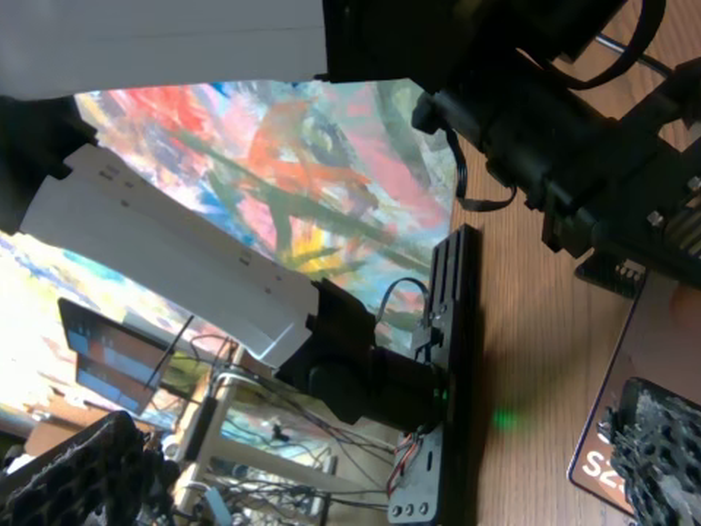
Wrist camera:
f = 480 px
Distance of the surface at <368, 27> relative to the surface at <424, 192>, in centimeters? Roughly 82.3 cm
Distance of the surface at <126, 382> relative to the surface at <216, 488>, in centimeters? Roughly 85.6 cm
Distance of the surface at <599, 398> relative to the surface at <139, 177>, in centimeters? Roughly 32.6 cm
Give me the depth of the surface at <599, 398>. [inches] Roughly 11.5 in
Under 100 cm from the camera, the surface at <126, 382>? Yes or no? No
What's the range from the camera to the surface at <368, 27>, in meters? Roughly 0.224 m
